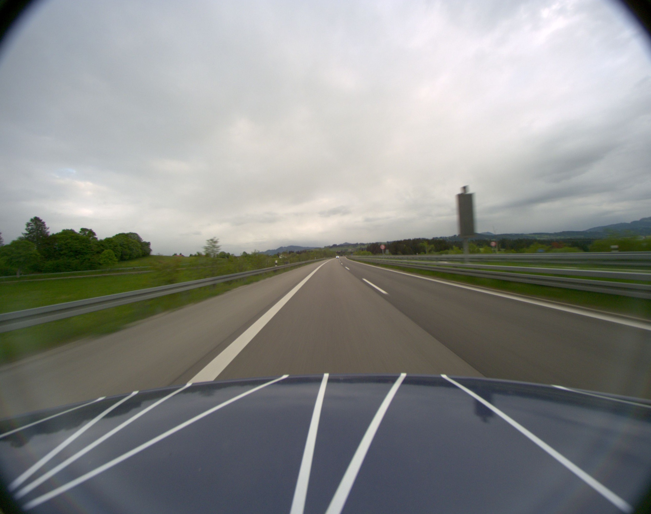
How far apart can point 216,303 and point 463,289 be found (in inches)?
413

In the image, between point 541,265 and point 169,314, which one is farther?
point 541,265

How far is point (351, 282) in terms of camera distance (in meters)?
14.1

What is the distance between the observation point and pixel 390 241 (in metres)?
37.7

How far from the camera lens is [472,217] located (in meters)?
13.9

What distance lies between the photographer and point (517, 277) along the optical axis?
8.37 m

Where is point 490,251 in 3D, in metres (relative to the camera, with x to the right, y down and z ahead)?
(31.61, -1.50, 44.22)

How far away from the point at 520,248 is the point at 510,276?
4162cm

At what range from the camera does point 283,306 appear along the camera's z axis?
7.87 meters

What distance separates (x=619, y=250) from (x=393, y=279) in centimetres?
2749

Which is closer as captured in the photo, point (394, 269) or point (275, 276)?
point (275, 276)

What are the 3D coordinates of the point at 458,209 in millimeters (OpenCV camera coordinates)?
(7969, -3033, 13867)

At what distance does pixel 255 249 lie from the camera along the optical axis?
35827 mm

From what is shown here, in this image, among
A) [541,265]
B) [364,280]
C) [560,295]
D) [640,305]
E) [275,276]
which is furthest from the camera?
[275,276]

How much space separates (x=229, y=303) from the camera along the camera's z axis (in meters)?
8.72

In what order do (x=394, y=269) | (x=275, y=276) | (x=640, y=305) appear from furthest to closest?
(x=394, y=269) > (x=275, y=276) > (x=640, y=305)

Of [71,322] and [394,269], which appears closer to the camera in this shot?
[71,322]

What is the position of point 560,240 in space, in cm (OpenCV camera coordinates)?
(3473, -282, 3392)

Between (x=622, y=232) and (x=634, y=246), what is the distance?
5.26ft

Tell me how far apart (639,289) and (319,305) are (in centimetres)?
852

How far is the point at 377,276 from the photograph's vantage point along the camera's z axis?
686 inches

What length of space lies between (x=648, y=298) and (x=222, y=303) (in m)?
11.6

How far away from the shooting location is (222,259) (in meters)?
23.5
